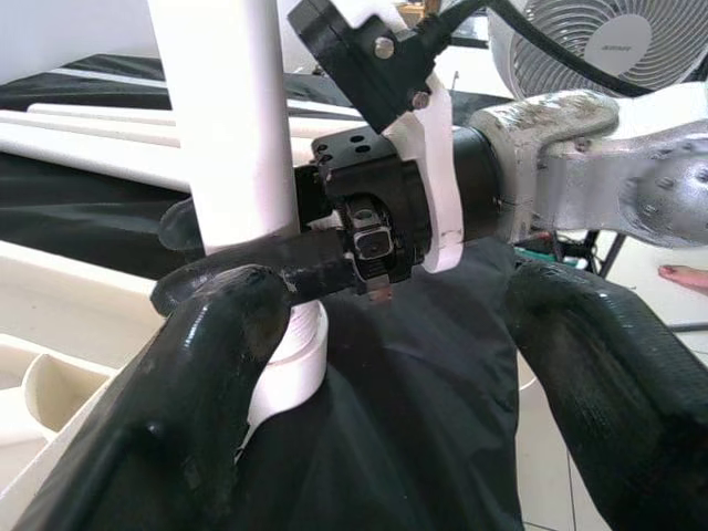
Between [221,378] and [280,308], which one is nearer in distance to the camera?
[221,378]

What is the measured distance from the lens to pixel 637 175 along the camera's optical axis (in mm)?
158

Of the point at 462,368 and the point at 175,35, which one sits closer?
the point at 175,35

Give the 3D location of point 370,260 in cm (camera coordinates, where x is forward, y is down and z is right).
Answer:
(16.1, -0.1, 0.5)

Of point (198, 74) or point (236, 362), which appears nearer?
point (236, 362)

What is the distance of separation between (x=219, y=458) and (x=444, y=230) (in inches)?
4.76

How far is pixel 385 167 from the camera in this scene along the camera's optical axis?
156 millimetres

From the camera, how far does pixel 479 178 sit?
0.548 feet

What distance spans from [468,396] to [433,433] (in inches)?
1.25

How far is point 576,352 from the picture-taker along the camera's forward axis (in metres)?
0.073

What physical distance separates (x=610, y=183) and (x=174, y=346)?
0.159 m

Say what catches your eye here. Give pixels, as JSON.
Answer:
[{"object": "fan", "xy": [621, 43]}]

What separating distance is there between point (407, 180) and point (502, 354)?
159 mm

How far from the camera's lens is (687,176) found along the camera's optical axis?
14.9cm

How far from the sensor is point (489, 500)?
0.203 meters

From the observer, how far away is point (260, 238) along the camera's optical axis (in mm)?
159

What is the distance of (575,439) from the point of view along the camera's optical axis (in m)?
0.075

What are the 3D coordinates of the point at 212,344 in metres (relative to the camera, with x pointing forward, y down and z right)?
(0.070, 0.013, -0.023)
